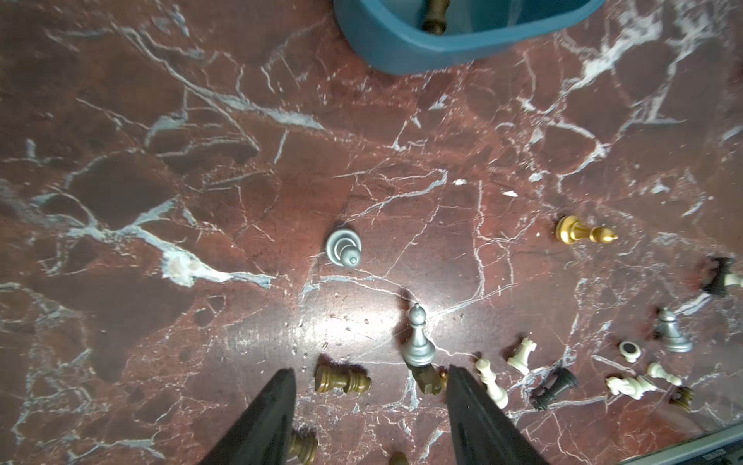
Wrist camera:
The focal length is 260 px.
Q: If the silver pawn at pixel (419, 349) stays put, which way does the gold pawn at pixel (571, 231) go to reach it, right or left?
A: Left.
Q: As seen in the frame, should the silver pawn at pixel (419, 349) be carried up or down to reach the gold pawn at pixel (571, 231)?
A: Up.
